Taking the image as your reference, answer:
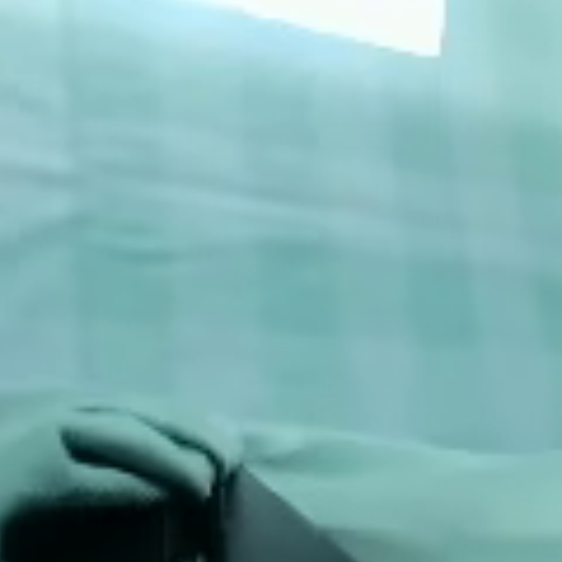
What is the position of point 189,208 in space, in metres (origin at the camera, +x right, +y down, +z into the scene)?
(-0.036, -0.028, 0.440)

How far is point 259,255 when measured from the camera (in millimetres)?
453

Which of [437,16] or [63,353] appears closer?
[63,353]

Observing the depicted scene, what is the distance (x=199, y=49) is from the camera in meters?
0.46

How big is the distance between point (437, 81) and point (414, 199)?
0.215 feet

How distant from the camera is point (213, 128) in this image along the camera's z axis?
0.46 metres

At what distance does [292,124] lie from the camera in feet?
1.58

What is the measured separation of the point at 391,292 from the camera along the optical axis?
0.48m

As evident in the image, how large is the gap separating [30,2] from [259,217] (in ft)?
0.40

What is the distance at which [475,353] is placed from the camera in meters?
0.50

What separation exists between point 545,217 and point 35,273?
26.9 cm

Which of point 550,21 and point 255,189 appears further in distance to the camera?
point 550,21

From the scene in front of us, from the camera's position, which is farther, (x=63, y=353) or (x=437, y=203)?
(x=437, y=203)

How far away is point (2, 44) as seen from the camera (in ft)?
1.36

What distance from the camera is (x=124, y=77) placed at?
44.1 cm

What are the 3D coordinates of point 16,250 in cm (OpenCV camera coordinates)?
(-9.3, -1.1, 39.3)

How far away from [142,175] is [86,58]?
1.99 inches

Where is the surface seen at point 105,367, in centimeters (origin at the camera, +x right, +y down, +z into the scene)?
(-6.3, 3.1, 39.8)

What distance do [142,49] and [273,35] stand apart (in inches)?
2.64

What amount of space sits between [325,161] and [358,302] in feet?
0.20

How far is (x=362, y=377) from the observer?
1.520 ft
